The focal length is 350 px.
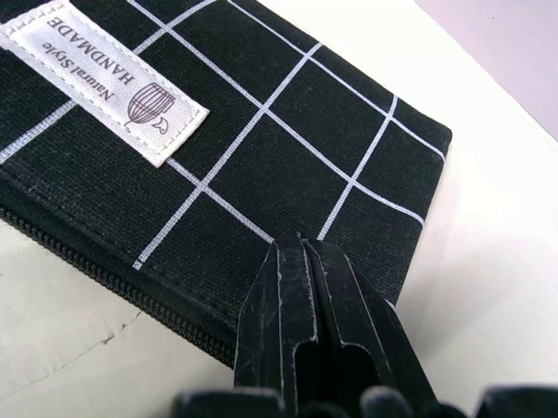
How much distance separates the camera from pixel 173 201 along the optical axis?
0.10 m

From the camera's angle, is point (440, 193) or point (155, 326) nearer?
point (155, 326)

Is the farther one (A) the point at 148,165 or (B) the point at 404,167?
(B) the point at 404,167

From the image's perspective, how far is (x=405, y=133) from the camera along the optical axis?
141 mm

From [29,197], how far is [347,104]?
10.9 centimetres

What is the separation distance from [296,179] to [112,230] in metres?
0.06

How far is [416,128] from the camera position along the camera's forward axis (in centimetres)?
14.5

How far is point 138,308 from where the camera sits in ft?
0.28

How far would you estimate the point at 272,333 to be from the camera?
60 mm

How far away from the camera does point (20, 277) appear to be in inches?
3.51

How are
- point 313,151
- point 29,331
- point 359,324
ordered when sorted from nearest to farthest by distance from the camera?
1. point 359,324
2. point 29,331
3. point 313,151

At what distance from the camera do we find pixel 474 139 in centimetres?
17.6

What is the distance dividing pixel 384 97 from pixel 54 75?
119 millimetres

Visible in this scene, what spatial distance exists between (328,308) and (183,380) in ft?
0.16

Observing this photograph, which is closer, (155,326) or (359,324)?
(359,324)

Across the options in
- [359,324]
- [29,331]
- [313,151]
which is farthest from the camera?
[313,151]

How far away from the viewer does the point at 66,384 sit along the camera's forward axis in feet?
0.27

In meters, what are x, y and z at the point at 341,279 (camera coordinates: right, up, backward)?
(0.014, -0.015, -0.073)

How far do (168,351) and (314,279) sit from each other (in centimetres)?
4.5

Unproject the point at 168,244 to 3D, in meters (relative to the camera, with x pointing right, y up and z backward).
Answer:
(-0.027, -0.009, -0.089)

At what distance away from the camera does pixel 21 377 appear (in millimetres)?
81

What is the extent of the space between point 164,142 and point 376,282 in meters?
0.08

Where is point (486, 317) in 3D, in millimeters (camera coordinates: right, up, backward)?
(81, -41, -130)
